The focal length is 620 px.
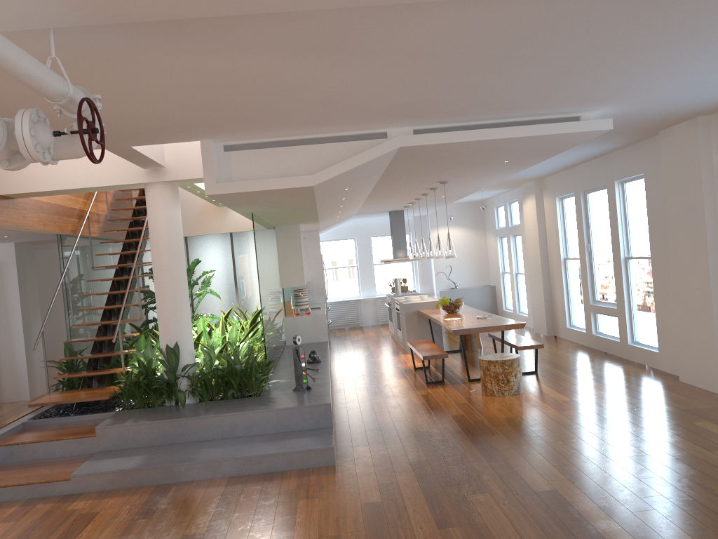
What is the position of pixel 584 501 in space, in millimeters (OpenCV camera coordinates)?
(1412, 1452, 3896)

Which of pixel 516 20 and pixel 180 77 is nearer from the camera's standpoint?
pixel 516 20

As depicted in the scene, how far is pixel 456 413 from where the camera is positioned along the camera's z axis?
6.28 m

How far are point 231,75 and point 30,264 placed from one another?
7.68 m

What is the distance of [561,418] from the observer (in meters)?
5.74

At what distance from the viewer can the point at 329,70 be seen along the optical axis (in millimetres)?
3479

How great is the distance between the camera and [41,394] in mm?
9579

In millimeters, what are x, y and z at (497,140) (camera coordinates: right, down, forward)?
(1169, -1086, 5247)

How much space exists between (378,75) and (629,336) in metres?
5.96

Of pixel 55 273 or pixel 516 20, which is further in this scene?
pixel 55 273

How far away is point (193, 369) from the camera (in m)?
6.27

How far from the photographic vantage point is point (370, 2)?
2.40 metres

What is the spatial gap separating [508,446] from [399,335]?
20.5 feet

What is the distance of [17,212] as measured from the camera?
6336 millimetres

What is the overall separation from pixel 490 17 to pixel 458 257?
11889mm

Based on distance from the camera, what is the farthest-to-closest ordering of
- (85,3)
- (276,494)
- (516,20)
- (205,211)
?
(205,211) → (276,494) → (516,20) → (85,3)

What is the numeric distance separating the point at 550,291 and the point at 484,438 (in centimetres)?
596

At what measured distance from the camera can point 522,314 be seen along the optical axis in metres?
12.6

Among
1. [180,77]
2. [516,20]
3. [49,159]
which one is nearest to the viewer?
[49,159]

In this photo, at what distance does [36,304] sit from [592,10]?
9.32 m

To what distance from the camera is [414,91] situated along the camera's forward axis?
410 centimetres

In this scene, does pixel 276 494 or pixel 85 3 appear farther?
pixel 276 494

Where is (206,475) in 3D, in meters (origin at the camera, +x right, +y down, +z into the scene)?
(-1.22, 1.64, 4.97)
